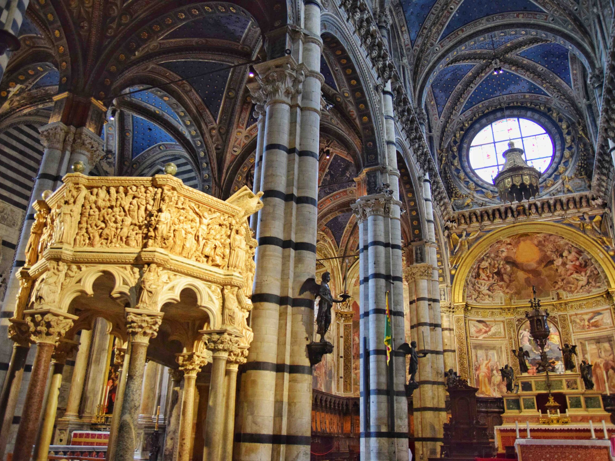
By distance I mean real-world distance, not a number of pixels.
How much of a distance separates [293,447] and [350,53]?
9214 millimetres

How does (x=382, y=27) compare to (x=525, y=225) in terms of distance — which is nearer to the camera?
(x=382, y=27)

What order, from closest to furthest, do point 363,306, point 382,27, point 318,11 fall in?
point 318,11 < point 363,306 < point 382,27

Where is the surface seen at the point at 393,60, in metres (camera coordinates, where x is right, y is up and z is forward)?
(2.86, 5.68, 16.25)

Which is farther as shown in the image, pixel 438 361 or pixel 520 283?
pixel 520 283

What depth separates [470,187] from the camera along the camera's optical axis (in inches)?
892

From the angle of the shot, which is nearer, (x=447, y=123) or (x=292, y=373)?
(x=292, y=373)

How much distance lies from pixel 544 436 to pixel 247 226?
8.74 m

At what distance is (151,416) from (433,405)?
8.05 meters

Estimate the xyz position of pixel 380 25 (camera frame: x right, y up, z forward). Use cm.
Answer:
(224, 628, 1493)

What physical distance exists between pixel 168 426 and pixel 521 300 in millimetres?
17663

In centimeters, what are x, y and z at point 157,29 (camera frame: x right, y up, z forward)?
(-344, 460, 1122)

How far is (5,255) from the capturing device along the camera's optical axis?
536 inches

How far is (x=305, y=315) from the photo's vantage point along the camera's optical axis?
7157mm

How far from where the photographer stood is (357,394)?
2188cm

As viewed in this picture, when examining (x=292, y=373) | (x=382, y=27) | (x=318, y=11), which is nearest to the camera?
(x=292, y=373)

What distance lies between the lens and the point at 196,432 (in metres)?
6.93

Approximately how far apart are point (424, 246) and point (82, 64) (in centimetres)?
1176

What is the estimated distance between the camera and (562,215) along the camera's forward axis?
2053 cm

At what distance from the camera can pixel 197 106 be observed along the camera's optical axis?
49.0 ft

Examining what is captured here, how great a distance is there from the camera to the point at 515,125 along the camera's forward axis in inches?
917

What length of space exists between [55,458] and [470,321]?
1816 cm

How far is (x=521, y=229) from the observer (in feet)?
69.5
